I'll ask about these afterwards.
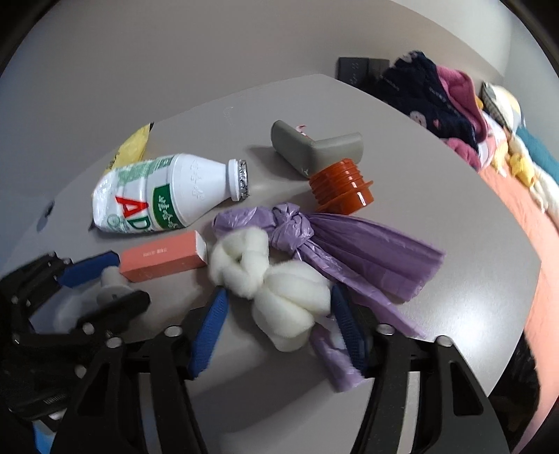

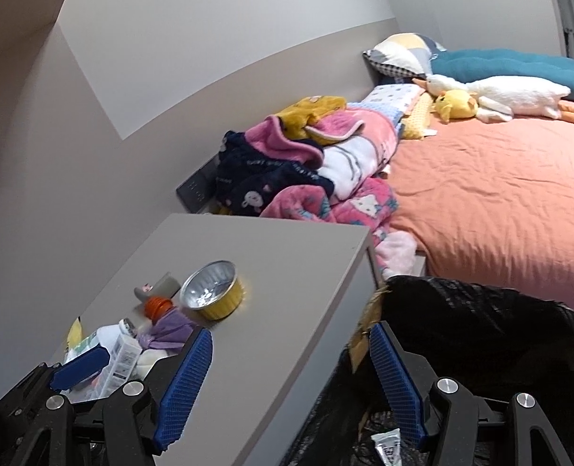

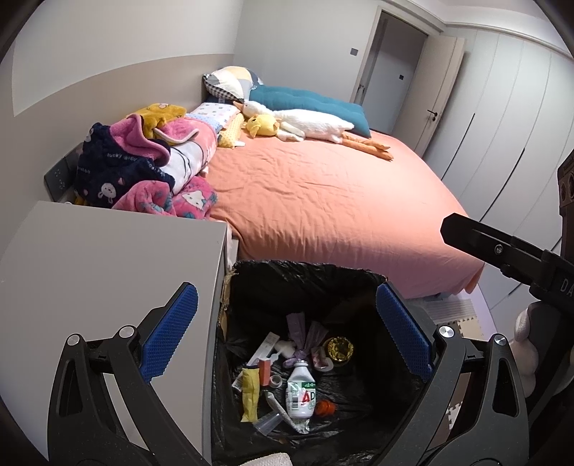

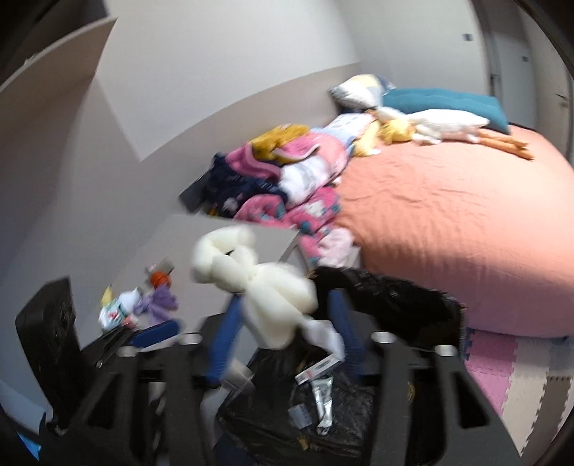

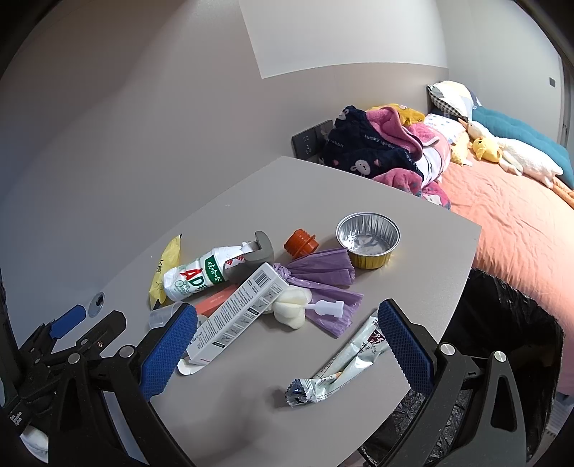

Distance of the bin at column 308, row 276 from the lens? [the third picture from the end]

around 43.1 cm

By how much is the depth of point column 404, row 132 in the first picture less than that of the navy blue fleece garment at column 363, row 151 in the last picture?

29.2 cm

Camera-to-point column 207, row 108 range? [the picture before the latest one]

around 68.4 cm

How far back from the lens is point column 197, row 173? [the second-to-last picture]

around 72.5 cm

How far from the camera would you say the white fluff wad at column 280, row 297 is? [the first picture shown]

around 10.5 cm

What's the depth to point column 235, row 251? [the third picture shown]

around 70.4 cm

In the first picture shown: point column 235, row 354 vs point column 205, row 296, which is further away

point column 205, row 296

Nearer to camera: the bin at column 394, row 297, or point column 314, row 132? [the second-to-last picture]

the bin at column 394, row 297

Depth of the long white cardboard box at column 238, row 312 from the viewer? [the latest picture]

around 21.5 cm

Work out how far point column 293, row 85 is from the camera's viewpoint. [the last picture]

around 47.5 cm

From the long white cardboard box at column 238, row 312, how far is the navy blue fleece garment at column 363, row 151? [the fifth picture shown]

around 48.9 cm

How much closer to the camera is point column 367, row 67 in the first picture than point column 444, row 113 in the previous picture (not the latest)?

57.3 cm

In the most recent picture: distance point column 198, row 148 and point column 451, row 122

around 153.3 cm

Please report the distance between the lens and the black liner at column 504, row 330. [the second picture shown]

around 30.3 cm

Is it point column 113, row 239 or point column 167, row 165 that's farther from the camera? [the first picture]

point column 113, row 239

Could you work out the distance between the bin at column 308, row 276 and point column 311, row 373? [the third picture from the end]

around 25.4 cm

